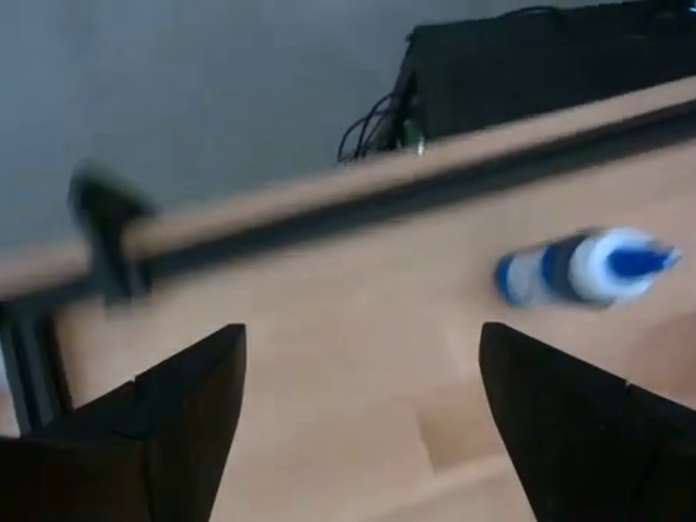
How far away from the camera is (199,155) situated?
3.685 ft

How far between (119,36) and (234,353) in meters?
1.32

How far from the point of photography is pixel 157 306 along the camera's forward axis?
10.33 inches

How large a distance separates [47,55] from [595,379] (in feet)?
4.64

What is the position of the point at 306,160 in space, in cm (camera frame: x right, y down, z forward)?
(-10.2, -24.3, 113.6)

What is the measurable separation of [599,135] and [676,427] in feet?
0.85

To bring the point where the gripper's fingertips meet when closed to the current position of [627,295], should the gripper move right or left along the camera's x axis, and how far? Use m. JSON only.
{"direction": "right", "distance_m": 0.107}

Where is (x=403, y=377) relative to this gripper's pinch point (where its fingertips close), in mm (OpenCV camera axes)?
(27, 47, 161)

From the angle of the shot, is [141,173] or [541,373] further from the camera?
[141,173]

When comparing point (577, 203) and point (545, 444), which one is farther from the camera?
point (577, 203)

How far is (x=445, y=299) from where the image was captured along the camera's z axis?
27.7cm

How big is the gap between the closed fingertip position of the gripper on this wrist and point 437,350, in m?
0.17

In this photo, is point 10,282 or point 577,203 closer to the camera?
point 10,282

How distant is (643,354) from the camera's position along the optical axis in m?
0.28

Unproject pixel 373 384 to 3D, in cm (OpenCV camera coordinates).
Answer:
(1.4, 7.1, 26.9)

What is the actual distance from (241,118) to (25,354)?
982 mm

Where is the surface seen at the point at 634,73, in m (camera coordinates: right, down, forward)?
(0.394, -0.259, 0.666)

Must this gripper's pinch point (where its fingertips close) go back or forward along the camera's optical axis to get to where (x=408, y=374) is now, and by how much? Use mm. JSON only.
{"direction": "forward", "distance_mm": 161}

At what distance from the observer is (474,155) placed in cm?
27.5

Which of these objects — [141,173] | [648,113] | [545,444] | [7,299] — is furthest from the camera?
[141,173]

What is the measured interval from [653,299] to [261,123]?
1.00 meters

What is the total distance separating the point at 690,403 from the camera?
281 mm

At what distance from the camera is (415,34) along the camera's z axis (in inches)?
26.53

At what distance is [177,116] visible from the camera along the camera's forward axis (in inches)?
44.47

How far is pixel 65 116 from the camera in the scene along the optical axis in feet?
3.66

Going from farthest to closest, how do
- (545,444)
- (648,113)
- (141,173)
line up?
(141,173), (648,113), (545,444)

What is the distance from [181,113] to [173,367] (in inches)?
46.38
